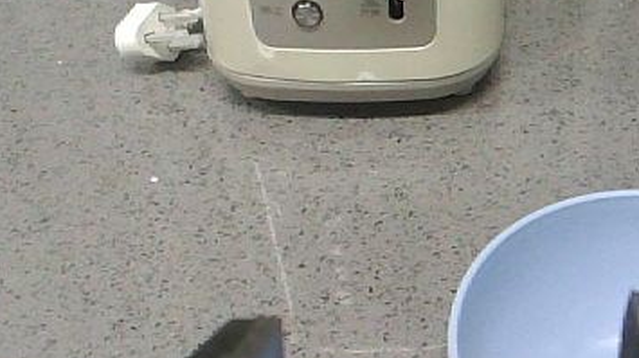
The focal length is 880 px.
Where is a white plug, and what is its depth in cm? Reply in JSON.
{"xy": [152, 33], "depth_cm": 46.0}
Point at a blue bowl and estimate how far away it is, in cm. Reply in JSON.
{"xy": [540, 303], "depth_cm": 30.8}
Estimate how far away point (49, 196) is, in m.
0.40
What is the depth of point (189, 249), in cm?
37.1
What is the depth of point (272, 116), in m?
0.44
